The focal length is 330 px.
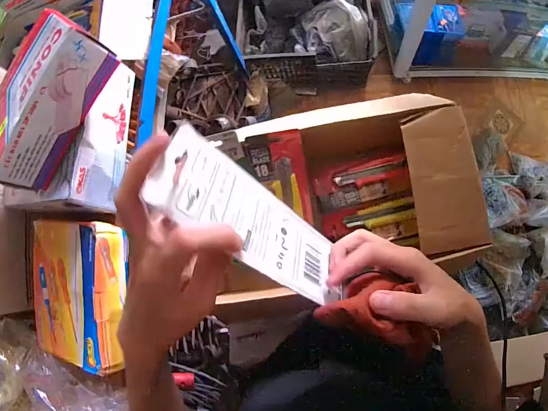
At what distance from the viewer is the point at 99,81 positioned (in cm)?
28.5

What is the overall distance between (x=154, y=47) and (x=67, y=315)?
1.245 feet

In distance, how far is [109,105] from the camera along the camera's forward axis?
348mm

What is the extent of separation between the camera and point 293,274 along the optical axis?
0.244 metres

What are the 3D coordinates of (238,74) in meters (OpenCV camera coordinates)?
(-0.110, -0.404, 0.973)

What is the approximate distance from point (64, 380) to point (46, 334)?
65 mm

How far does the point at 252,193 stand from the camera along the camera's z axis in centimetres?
24.5

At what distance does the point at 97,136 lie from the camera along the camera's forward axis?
33.1 centimetres

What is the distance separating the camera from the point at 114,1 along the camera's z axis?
378 mm

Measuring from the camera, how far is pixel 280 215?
0.855ft

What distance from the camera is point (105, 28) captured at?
373mm

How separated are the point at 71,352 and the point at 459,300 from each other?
0.428m

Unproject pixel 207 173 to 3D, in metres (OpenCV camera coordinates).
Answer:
(-0.044, -0.021, 0.217)

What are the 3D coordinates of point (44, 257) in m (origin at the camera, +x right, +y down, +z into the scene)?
(-0.294, 0.073, 0.350)

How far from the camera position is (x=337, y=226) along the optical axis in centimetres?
47.7

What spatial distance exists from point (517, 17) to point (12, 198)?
50.96 inches
